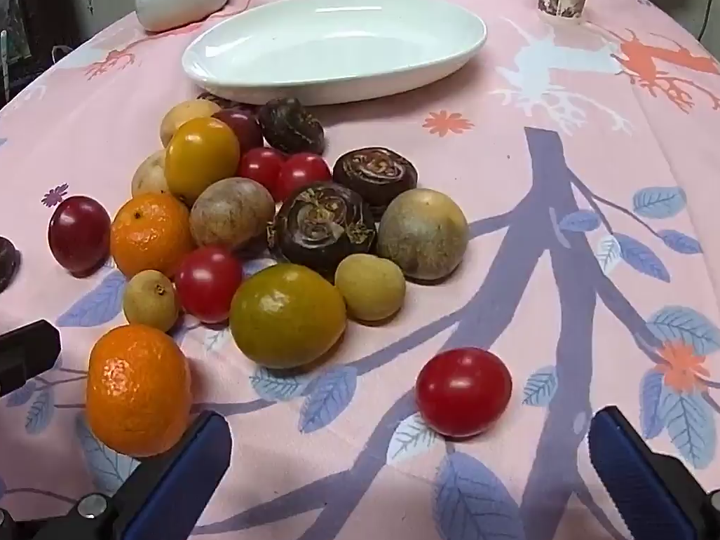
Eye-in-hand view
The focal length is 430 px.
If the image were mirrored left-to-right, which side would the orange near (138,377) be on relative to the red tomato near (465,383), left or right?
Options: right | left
right
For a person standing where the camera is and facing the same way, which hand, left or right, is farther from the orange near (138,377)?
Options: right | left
right
